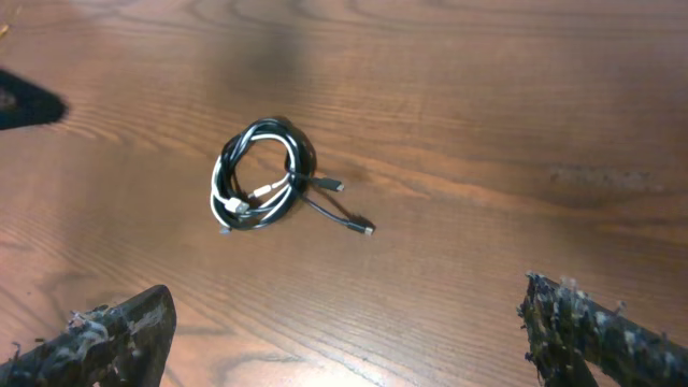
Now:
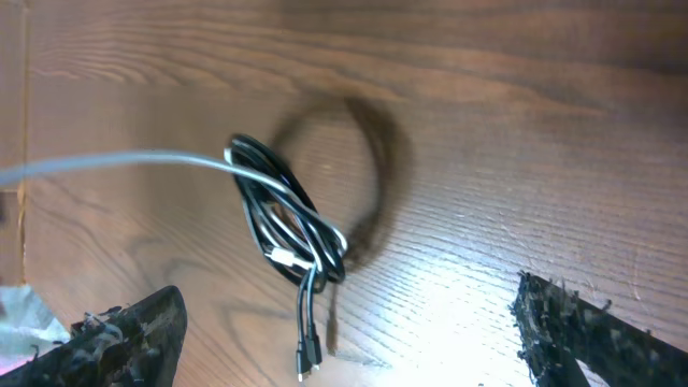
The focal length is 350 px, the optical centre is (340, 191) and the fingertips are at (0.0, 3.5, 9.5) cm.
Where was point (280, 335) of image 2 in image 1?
[211, 350]
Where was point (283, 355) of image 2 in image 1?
[210, 367]
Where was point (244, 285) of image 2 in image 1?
[185, 310]
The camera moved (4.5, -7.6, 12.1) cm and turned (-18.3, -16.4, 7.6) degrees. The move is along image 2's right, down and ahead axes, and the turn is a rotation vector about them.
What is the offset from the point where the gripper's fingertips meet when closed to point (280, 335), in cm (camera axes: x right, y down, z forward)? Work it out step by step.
Same point in image 1: (211, 350)
Lens distortion: small
With the camera's turn undone = (211, 350) rotated by (18.3, 16.4, -7.6) degrees = (335, 231)
Parallax in y = 231 - 335 = -104 px
Pixels from centre = 231 - 191 = 40 px
Depth = (focal length * move down - pixels from centre * move ahead) / parallax = (350 * (-7.6) - 40 * 12.1) / (-104) = (-2660 - 484) / (-104) = -3144 / (-104) = 30.2 cm
Right of the camera = (x - centre x) * depth / focal length = (280 - 340) * 30.2 / 350 = -5.2 cm
Down from the camera = (y - centre y) * depth / focal length = (335 - 191) * 30.2 / 350 = 12.4 cm
From the fingertips = (right, down, depth) - fingertips = (-5.2, 12.4, 30.2) - (0.0, 3.5, 9.5) = (-5.2, 8.9, 20.7) cm
Would the fingertips close on that exact spot? no
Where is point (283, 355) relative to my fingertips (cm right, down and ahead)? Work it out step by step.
Same point in image 1: (210, 367)
Lens distortion: small
With the camera's turn undone = (210, 367) rotated by (18.3, 16.4, -7.6) degrees = (337, 244)
Parallax in y = 244 - 355 = -111 px
Pixels from centre = 244 - 191 = 53 px
Depth = (focal length * move down - pixels from centre * move ahead) / parallax = (350 * (-7.6) - 53 * 12.1) / (-111) = (-2660 - 641.3) / (-111) = -3301.3 / (-111) = 29.7 cm
Right of the camera = (x - centre x) * depth / focal length = (283 - 340) * 29.7 / 350 = -4.8 cm
Down from the camera = (y - centre y) * depth / focal length = (355 - 191) * 29.7 / 350 = 13.9 cm
From the fingertips = (right, down, depth) - fingertips = (-4.8, 13.9, 29.7) - (0.0, 3.5, 9.5) = (-4.8, 10.4, 20.2) cm
Would the fingertips close on that exact spot? no
